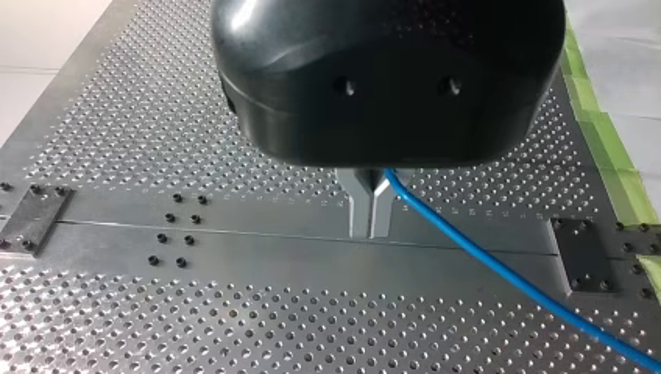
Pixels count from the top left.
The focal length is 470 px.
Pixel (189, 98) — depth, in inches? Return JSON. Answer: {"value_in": 27.6}
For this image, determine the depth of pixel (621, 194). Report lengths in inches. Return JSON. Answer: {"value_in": 23.5}
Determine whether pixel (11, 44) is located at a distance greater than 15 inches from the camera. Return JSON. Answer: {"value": true}
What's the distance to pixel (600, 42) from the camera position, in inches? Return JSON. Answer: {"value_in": 32.9}
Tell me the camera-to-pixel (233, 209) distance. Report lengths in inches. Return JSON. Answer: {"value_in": 22.3}
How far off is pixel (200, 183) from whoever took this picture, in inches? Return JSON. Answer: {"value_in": 23.4}
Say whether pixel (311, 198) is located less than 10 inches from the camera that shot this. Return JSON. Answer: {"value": false}
